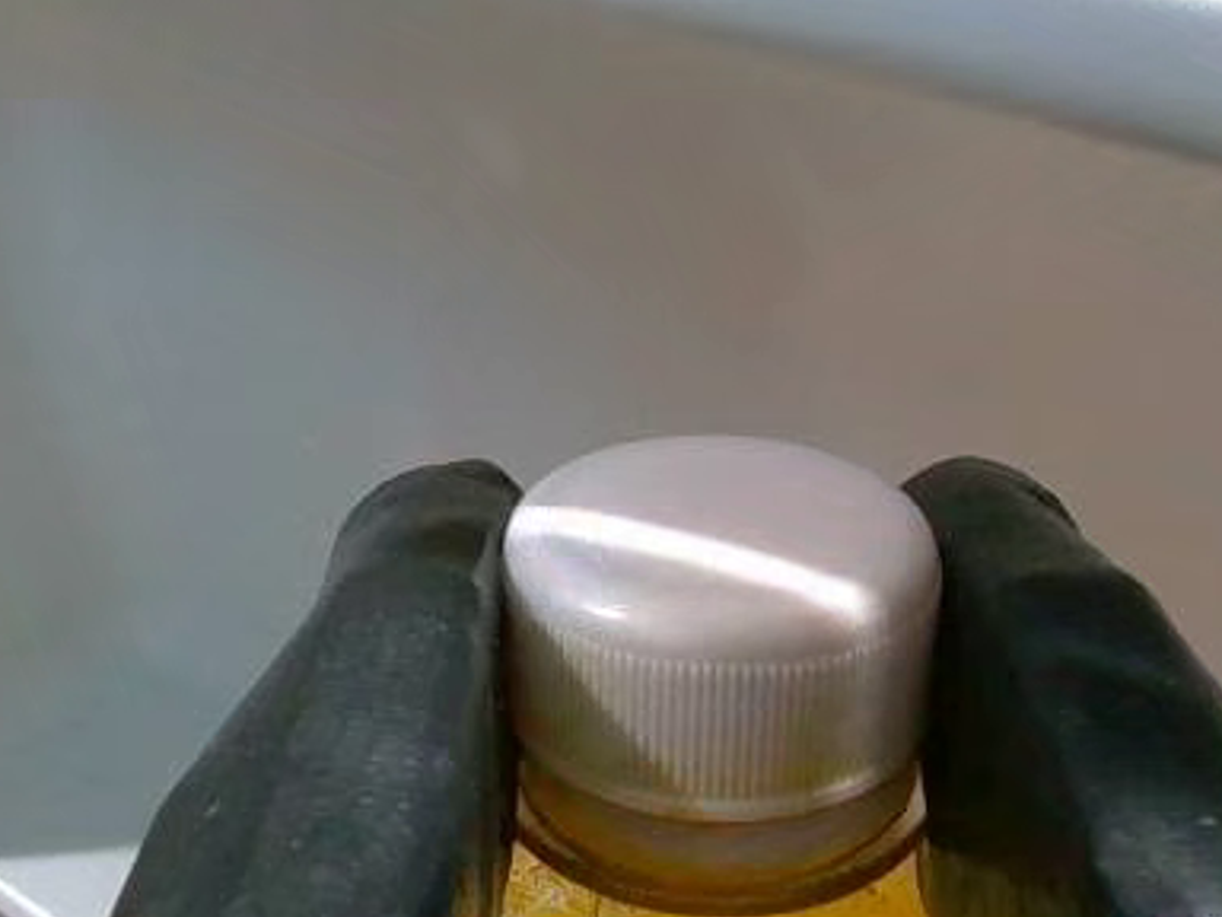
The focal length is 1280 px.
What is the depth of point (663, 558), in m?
0.077
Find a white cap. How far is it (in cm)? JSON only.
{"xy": [723, 600], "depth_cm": 7.4}
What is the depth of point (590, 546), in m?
0.078
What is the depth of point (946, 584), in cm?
8.0
